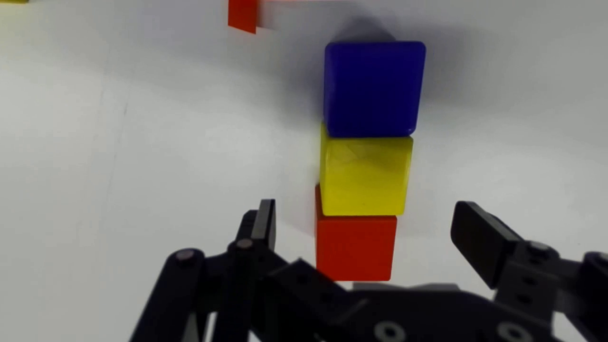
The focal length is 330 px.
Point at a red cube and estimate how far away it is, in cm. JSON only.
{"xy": [358, 249], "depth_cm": 20.9}
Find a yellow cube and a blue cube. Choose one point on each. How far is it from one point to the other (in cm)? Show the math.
Yellow cube: at (368, 175), depth ≈ 19.0 cm
Blue cube: at (375, 90), depth ≈ 17.1 cm
Difference across the image ≈ 4.5 cm
Depth difference = 19.0 − 17.1 = 1.9 cm
Distance = √(difference across the image² + depth difference²) = √(4.5² + 1.9²) = 4.9 cm
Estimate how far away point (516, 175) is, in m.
0.242
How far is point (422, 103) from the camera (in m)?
0.223
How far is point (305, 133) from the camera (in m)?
0.232
